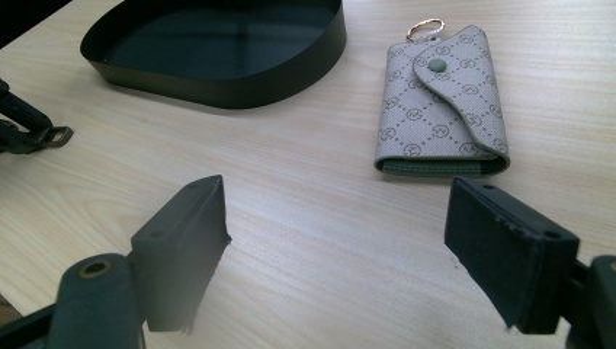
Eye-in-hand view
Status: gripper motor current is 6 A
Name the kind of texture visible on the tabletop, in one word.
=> Woodgrain
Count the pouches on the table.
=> One pouch
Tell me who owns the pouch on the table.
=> Can't tell from the photo.
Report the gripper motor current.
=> 6 A
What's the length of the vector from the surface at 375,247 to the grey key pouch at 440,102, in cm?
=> Approx. 8.8 centimetres.
